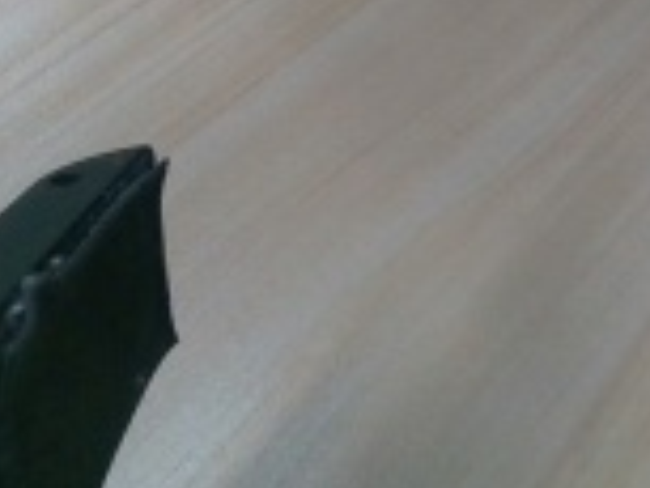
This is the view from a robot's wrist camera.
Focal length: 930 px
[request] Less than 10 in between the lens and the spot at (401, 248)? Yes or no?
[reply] Yes
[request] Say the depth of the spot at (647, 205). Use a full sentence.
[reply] The spot at (647, 205) has a depth from the camera of 16 cm.
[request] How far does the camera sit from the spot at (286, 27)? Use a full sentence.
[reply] In this image, the depth of the spot at (286, 27) is roughly 18 cm.
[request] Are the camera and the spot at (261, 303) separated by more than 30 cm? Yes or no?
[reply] No
